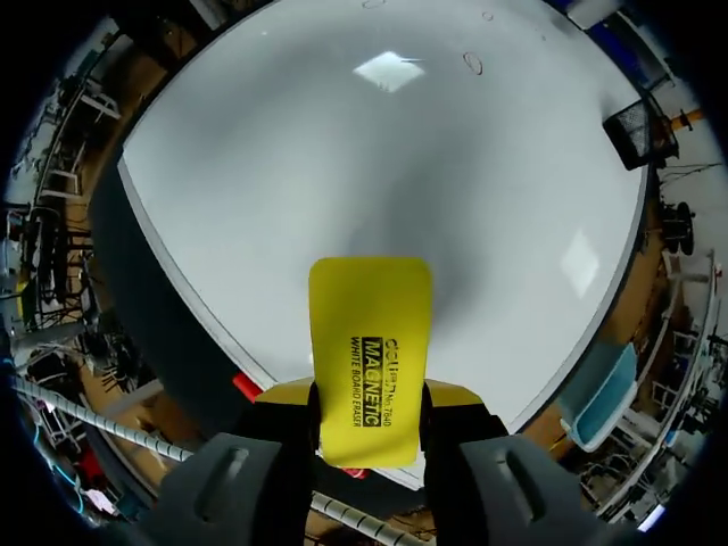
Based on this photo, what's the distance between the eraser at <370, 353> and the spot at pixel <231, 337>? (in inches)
approximately 5.3 in
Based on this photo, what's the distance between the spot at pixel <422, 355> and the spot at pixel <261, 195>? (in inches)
approximately 6.1 in
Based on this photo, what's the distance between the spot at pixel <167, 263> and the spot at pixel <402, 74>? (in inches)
approximately 10.6 in
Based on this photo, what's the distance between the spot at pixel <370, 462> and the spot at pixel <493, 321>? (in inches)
approximately 5.0 in
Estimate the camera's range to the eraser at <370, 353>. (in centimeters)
approximately 8.6 cm
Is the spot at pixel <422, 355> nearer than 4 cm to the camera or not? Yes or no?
no
